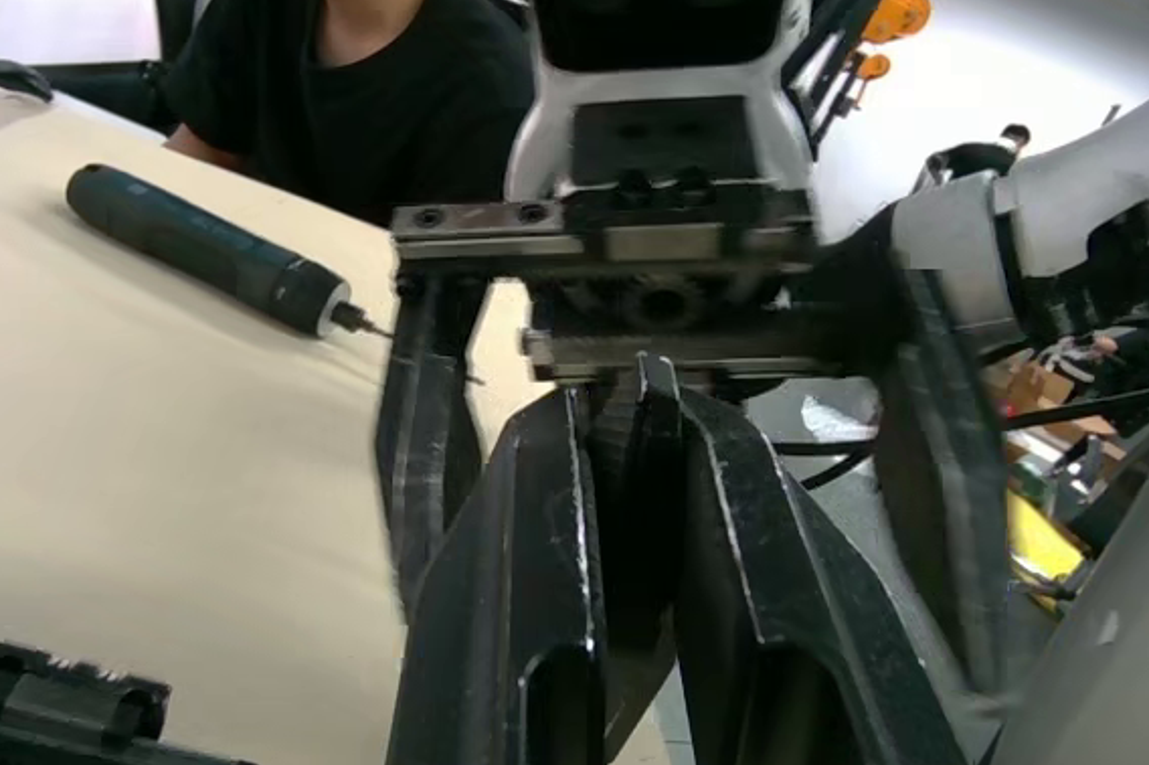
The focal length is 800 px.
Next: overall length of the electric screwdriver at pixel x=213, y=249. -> 195 mm
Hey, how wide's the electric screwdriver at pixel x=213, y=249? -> 39 mm
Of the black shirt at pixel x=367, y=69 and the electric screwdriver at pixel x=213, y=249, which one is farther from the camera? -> the black shirt
